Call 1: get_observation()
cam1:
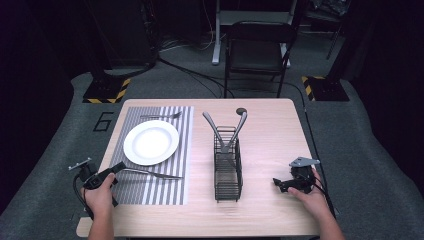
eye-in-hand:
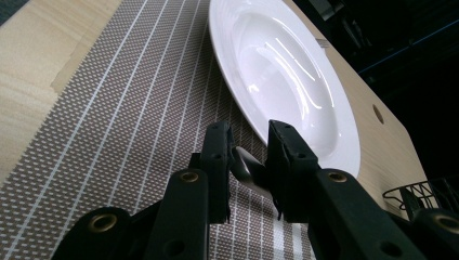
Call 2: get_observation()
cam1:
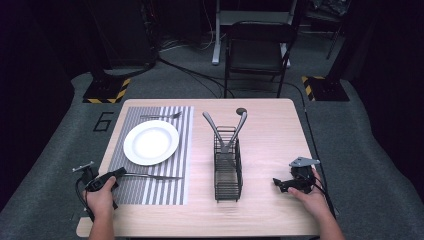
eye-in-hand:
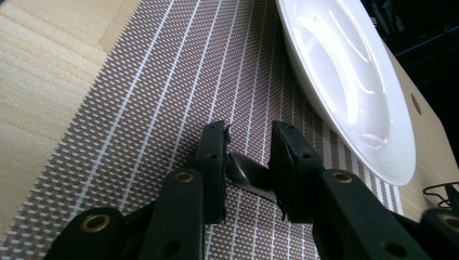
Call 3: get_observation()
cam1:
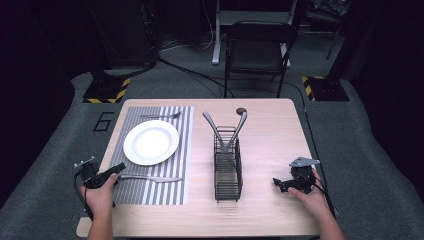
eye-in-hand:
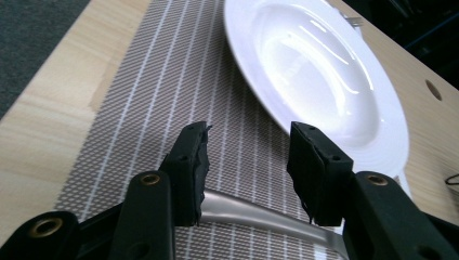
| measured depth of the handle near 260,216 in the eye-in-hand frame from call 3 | 0.140 meters |
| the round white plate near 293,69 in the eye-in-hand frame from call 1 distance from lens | 0.277 meters |
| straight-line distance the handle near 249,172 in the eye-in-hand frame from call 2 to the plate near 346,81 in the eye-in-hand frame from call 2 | 0.199 meters |
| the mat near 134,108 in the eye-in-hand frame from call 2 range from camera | 0.093 meters |
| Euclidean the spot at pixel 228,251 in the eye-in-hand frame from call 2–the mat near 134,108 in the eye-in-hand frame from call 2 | 0.072 meters |
